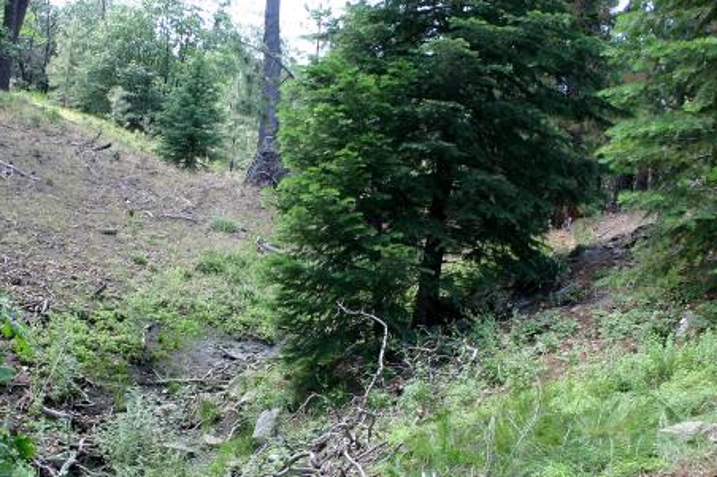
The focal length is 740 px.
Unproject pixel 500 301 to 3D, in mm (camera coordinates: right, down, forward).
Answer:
(1638, 766, 8997)

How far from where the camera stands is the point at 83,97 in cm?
3153

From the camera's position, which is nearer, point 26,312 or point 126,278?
point 26,312

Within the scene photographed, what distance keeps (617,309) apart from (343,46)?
13.7 feet

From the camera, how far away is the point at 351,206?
7.85 m

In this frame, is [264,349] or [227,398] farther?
[264,349]

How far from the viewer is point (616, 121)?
9.93 meters

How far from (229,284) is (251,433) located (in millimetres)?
5071

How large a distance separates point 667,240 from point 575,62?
254cm

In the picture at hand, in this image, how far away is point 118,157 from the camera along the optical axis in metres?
18.6

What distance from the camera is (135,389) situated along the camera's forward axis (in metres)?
9.13

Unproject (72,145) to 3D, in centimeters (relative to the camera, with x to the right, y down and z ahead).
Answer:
(-720, -237, 1808)

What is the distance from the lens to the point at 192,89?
21.0m

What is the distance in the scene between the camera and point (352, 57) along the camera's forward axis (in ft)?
28.4

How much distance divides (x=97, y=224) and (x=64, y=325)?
179 inches

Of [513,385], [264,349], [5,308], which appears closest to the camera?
[5,308]

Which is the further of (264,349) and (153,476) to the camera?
(264,349)

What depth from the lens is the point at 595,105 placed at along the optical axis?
9237 mm

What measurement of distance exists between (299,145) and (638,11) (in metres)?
3.44

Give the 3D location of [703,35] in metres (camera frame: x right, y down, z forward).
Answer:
(2.85, -1.68, 6.88)

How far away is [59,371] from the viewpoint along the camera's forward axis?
28.2ft

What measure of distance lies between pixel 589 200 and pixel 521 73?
1.90 meters

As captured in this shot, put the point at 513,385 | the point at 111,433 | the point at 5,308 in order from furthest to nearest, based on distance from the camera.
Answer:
1. the point at 111,433
2. the point at 513,385
3. the point at 5,308
